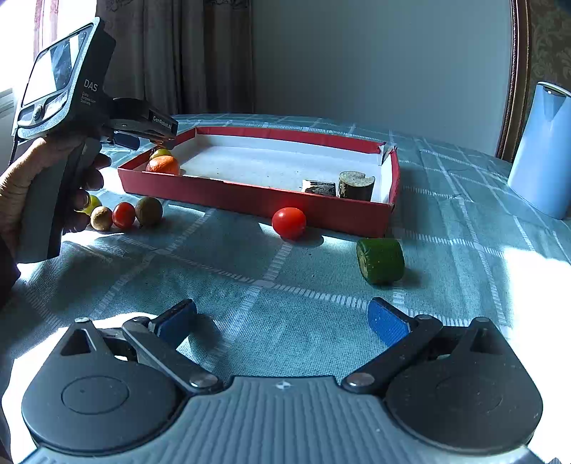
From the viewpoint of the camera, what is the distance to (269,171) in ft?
1.09

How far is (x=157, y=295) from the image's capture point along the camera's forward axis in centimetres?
16.2

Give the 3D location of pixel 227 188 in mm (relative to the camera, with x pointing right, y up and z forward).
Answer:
(-50, 45, 237)

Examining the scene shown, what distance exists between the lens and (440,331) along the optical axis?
77mm

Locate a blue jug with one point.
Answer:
(542, 149)

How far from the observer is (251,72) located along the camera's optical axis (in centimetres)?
120.7

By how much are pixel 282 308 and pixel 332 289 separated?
40 mm

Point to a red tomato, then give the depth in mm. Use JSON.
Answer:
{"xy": [288, 223], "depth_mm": 214}

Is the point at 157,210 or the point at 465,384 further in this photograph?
the point at 157,210

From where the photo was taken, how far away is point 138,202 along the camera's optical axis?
0.749 ft

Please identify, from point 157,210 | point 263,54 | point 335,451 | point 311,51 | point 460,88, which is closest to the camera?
point 335,451

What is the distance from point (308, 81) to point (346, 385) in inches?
51.58

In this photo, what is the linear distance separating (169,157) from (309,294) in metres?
0.24

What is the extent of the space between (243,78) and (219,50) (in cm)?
22.5

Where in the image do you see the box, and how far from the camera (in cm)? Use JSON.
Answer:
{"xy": [256, 194], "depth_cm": 23.1}

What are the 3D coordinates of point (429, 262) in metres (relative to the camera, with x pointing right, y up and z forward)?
(0.121, -0.021, 0.197)

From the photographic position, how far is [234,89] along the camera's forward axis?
119.9 centimetres

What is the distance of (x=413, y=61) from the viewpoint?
2.630ft

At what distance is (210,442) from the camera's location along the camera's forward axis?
0.123 ft

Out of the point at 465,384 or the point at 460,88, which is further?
the point at 460,88
